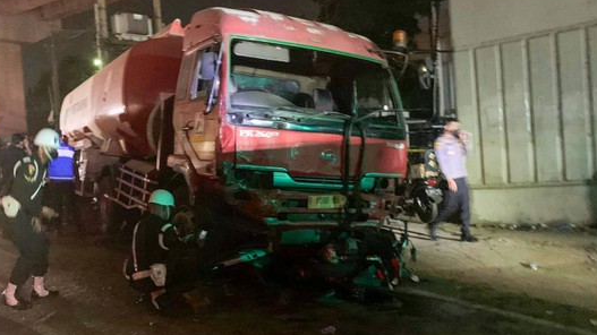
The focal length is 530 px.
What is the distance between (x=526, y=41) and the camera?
8852 mm

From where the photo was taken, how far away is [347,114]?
617 cm

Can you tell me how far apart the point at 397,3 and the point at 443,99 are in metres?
6.49

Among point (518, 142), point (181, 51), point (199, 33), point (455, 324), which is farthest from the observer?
point (518, 142)

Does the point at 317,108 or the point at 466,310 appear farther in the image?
the point at 317,108

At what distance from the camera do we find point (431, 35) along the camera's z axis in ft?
23.4

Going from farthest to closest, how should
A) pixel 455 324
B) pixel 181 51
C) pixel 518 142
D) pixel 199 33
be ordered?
pixel 518 142, pixel 181 51, pixel 199 33, pixel 455 324

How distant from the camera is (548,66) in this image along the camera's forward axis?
28.4 feet

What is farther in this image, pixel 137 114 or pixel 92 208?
pixel 92 208

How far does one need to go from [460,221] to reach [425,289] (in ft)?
10.7

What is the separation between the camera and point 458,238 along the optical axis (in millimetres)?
8540

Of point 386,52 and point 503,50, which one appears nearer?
point 386,52

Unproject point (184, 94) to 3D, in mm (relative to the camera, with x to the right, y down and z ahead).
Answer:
(-1355, -865, 6219)

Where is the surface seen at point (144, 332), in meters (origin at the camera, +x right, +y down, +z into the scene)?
(-1.37, 1.47, 4.71)

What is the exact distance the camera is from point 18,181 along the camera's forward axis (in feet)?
17.7

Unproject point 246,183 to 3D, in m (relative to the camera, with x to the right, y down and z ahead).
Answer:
(-0.52, 0.16, 5.24)

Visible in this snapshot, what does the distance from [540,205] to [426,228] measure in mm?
1840

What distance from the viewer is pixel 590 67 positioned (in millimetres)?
8261

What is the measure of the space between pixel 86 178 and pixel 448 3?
24.9ft

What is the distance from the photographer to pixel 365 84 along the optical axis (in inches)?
251

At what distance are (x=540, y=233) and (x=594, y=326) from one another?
392 cm

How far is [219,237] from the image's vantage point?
546 cm

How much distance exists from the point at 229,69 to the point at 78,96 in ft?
22.7
